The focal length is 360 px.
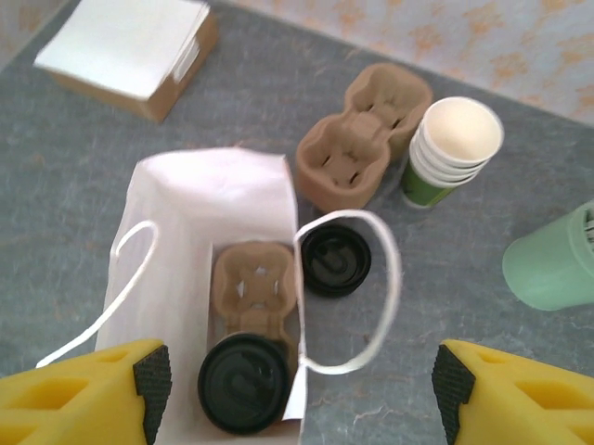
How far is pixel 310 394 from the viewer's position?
451 mm

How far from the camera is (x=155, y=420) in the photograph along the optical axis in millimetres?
86

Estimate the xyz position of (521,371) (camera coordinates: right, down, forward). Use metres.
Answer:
(0.044, 0.030, 0.072)

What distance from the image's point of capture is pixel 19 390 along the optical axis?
2.58 inches

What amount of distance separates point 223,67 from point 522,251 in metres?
0.554

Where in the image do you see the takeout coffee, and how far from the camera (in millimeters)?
(243, 382), 335 millimeters

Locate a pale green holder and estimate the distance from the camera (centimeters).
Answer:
(552, 260), 41.1 centimeters

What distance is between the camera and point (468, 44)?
595 millimetres

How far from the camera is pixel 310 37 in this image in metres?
0.665

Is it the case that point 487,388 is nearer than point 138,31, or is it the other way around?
point 487,388

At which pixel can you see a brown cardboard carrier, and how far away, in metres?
[252, 279], 0.496 metres

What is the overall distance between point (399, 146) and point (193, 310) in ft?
1.073

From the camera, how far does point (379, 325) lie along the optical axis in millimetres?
481

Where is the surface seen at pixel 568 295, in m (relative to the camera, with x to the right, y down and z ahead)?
(0.314, 0.089, 0.421)

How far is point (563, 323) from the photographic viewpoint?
19.07 inches

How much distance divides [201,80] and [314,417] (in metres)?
0.552

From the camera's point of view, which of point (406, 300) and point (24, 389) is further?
point (406, 300)

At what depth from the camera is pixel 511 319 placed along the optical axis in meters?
0.485

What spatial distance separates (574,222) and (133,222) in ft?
1.412

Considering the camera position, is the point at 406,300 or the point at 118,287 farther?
the point at 406,300
